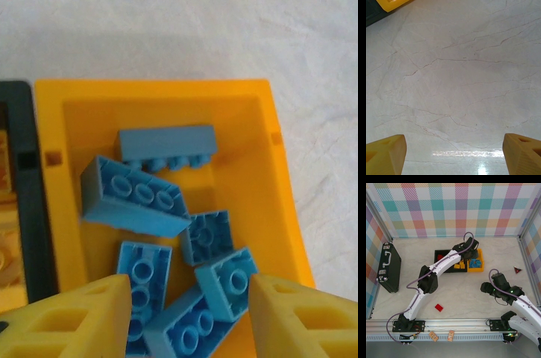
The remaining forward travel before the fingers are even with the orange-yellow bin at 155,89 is 79 millimetres.
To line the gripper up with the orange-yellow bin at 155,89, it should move 16 millimetres left and 50 millimetres up.
